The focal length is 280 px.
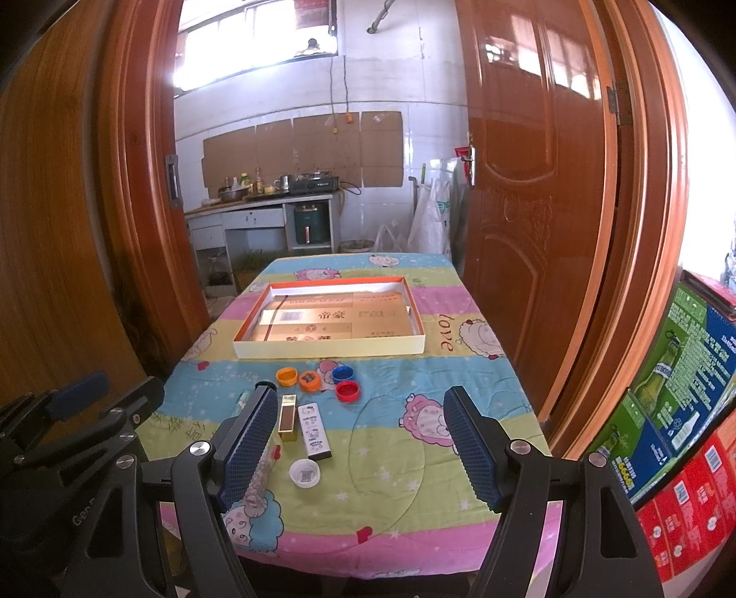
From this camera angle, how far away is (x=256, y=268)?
2089 millimetres

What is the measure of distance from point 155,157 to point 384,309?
0.501 metres

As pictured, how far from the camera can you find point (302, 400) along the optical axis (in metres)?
0.351

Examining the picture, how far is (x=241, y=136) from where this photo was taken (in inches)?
77.41

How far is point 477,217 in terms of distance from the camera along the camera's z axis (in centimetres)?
109.8

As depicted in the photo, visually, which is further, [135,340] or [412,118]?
[412,118]

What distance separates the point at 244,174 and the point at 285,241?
0.763 metres

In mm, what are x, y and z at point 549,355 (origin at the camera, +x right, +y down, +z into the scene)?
(494, 107, 630)

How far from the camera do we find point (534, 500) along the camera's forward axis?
0.050 meters

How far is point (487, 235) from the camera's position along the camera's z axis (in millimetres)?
1005

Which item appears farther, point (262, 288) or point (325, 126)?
point (325, 126)

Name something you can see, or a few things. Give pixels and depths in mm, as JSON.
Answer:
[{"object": "white lighter", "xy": [314, 431], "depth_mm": 295}, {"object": "white cap", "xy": [305, 473], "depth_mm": 256}, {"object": "gold lighter", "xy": [288, 419], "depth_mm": 305}, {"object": "shallow white box tray", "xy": [329, 348], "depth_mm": 419}, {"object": "tablecloth", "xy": [414, 460], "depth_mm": 267}]

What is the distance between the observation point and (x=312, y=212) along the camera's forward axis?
6.279 ft

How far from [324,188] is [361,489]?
1.812 meters

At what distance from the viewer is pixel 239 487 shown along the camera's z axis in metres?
0.070

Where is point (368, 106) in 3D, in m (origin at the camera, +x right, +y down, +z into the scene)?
(0.047, -1.688, 1.847)

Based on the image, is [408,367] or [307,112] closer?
[408,367]
